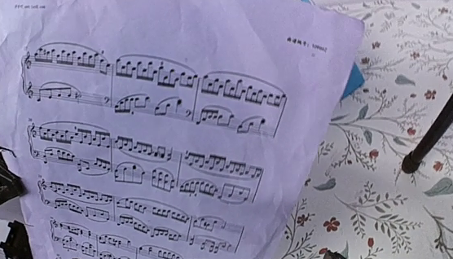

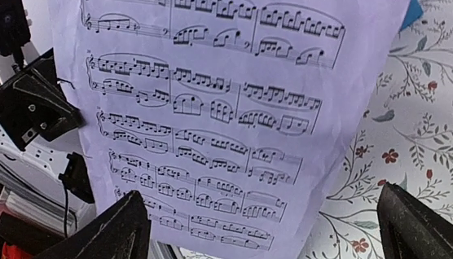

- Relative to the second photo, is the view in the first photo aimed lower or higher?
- higher
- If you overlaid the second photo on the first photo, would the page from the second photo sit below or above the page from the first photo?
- above
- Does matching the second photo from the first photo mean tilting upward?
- no
